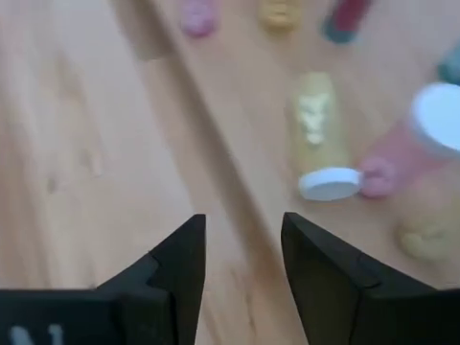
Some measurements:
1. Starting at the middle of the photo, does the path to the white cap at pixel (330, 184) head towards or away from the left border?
Away from.
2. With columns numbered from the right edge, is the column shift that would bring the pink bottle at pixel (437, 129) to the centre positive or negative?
Positive.
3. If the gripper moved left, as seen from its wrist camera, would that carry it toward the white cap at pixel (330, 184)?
No.
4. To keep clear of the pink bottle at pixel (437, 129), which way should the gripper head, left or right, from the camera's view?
Left.
